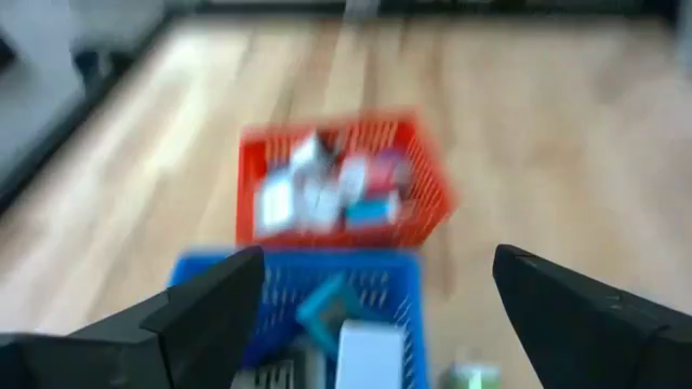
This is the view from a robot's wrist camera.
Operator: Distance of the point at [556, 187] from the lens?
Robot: 31.4 cm.
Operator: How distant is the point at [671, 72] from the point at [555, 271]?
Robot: 49.5 cm.
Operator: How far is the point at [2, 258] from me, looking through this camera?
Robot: 29.0 cm.
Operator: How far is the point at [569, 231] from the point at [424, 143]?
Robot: 14.1 cm.
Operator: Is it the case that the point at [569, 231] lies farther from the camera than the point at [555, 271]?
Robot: Yep.
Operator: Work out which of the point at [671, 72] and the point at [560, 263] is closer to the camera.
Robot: The point at [560, 263].
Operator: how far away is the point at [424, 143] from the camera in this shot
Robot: 27.4 cm.
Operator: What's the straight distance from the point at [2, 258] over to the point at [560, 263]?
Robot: 45.3 cm.
